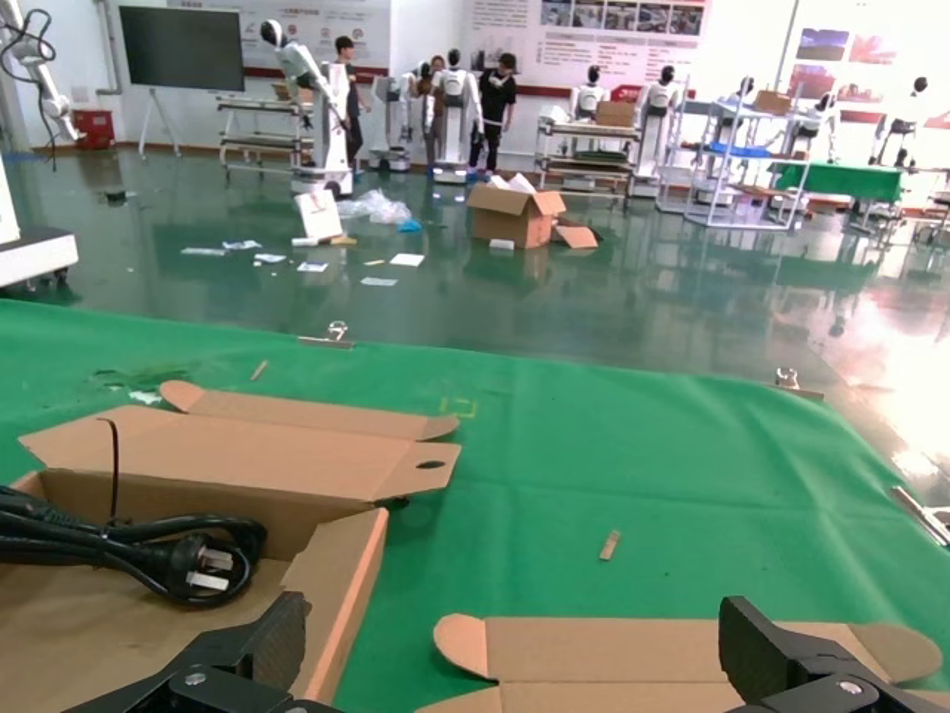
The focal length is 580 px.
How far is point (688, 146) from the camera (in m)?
4.94
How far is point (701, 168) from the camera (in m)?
5.10
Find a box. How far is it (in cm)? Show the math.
Position in the image: (515, 216)
Endpoints: (471, 213), (551, 221)
Size in pixels = sqrt((551 - 471)^2 + (221 - 213)^2) = 80 px
True size: about 56.4 cm
Distance = focal length * true size / size in pixels = 580 * 56.4 / 80 = 408.9 cm
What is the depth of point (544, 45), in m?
5.16
